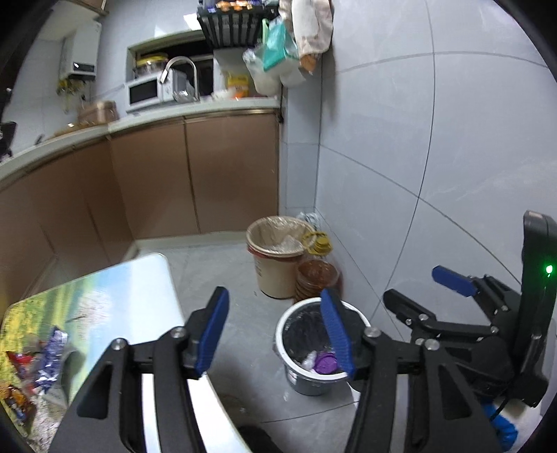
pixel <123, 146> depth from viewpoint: 83.8 cm
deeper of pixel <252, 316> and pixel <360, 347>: pixel <252, 316>
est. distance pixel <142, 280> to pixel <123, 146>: 90.6 cm
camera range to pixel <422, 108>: 28.5 cm
